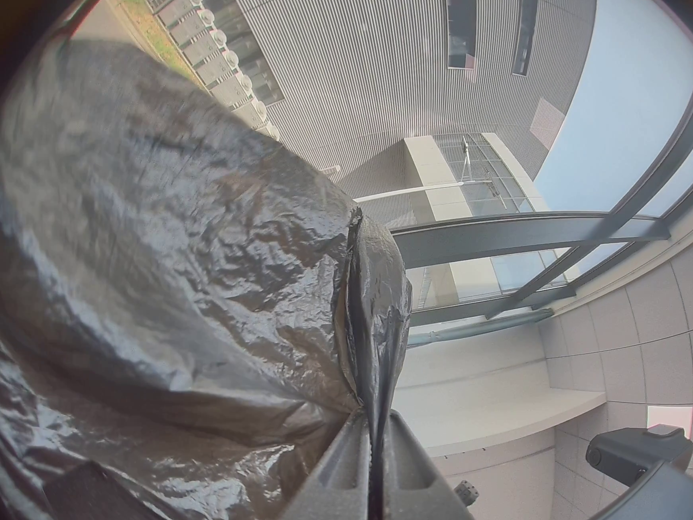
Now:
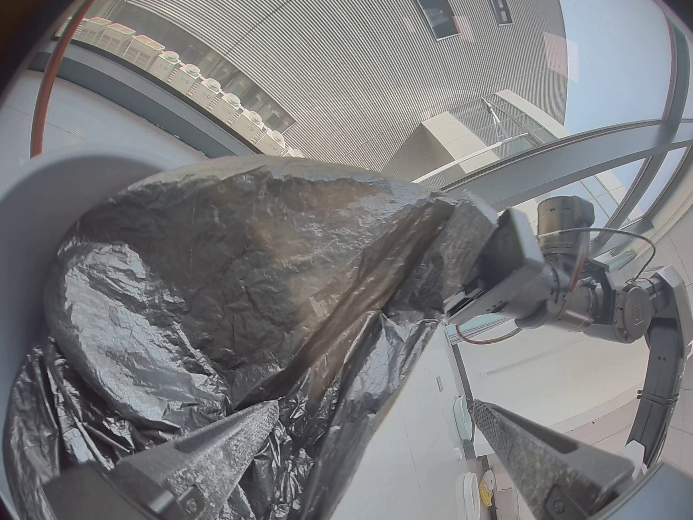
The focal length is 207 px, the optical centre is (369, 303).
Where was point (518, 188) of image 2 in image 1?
[422, 254]
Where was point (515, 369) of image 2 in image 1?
[421, 389]
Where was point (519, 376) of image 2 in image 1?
[423, 396]
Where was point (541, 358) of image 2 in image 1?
[446, 384]
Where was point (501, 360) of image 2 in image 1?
[409, 378]
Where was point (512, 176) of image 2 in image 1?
[422, 242]
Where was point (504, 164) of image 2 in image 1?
[420, 229]
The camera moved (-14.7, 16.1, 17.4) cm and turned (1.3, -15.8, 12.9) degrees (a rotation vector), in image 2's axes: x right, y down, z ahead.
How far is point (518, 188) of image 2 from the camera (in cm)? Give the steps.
Match in image 1: (422, 254)
Lens distortion: too large to triangulate
Depth by eye ≈ 58.7 cm
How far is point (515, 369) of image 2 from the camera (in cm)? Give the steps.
Match in image 1: (421, 389)
Lens distortion: too large to triangulate
Depth by eye ≈ 222.8 cm
